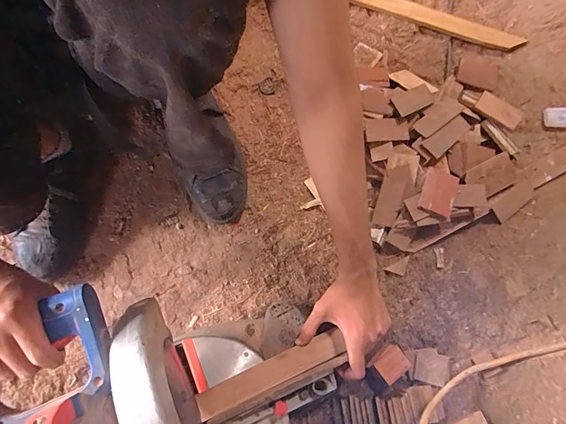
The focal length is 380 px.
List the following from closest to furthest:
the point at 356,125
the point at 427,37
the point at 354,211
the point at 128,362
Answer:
the point at 128,362 → the point at 356,125 → the point at 354,211 → the point at 427,37

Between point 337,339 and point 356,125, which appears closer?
point 356,125

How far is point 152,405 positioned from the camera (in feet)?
1.070

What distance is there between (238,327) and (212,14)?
1.490 ft

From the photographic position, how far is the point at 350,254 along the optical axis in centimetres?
49.9

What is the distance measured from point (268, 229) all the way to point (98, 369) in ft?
1.094

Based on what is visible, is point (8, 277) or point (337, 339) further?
point (337, 339)

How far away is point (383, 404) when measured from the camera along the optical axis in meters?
0.528

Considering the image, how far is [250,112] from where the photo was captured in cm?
67.4

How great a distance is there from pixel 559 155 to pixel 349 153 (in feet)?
1.471

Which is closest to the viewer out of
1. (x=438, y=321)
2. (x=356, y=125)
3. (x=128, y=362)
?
(x=128, y=362)

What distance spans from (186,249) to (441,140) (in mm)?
454

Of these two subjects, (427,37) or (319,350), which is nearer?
(319,350)

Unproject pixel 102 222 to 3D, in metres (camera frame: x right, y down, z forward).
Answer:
(-0.301, 0.017, 0.620)

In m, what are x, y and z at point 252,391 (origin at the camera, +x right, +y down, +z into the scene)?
(-0.041, 0.244, 0.511)

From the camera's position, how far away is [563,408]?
542 millimetres

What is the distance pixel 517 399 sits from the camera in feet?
1.810

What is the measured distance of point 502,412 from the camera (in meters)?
0.548

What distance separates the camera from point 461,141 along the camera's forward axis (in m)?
0.621

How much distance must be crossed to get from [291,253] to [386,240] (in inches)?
6.01

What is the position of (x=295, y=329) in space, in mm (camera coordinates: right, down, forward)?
(18, 169, 544)

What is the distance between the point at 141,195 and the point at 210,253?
0.160 metres

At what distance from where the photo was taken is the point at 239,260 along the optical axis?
0.612m
